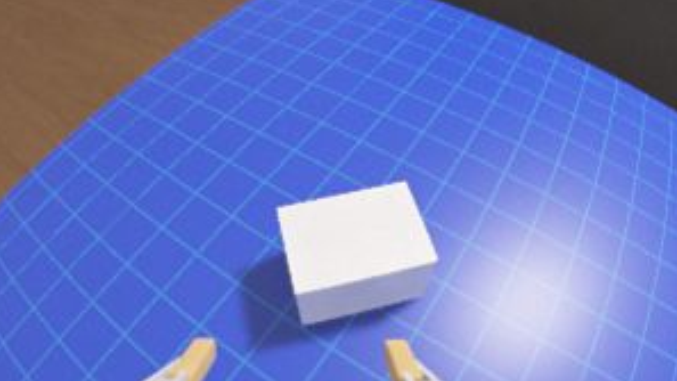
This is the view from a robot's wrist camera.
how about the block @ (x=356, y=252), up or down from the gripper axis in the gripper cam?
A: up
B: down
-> A
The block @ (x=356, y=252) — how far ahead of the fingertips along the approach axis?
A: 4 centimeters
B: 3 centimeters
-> B
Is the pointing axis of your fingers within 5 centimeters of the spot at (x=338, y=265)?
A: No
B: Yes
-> B
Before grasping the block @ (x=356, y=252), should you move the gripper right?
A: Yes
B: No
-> A
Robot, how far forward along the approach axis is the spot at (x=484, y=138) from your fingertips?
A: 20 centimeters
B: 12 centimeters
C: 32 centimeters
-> B
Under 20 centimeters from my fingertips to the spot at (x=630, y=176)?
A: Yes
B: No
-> B
